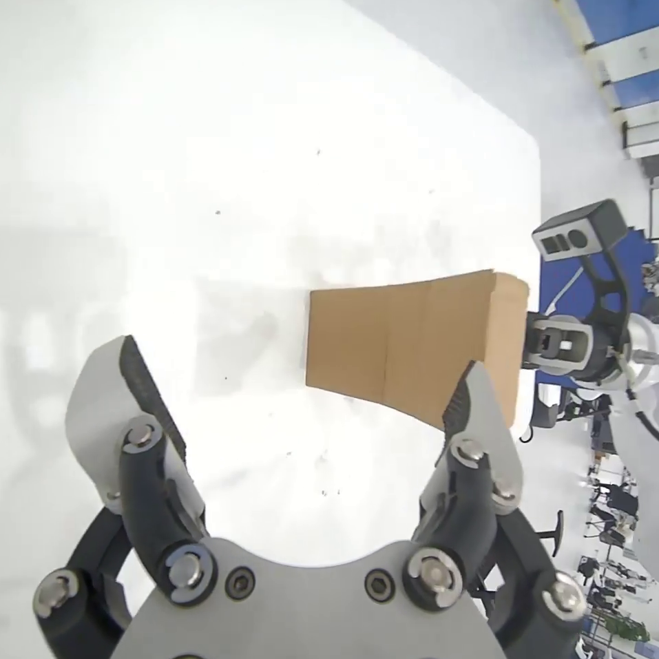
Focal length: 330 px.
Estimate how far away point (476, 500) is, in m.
0.075
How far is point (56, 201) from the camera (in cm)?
15.4
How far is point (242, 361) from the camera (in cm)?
23.5
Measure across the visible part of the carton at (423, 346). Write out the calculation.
Real size ~ 14.9 cm
Edges: (307, 339), (520, 352)
Size in pixels = sqrt((520 - 307)**2 + (352 - 339)**2) = 213 px
